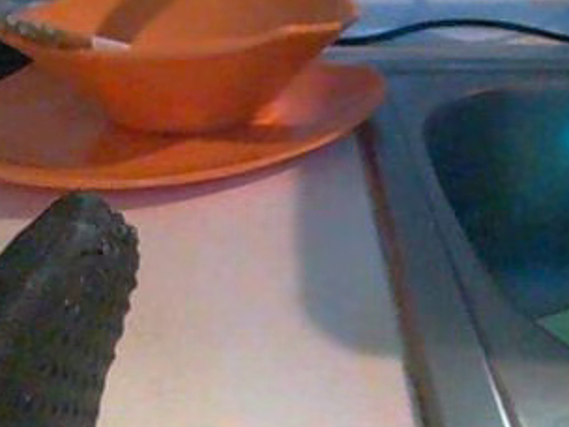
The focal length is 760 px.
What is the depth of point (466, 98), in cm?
47.7
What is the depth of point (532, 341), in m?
0.236
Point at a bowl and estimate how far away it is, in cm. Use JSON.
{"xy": [240, 62], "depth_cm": 34.7}
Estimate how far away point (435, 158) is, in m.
0.439
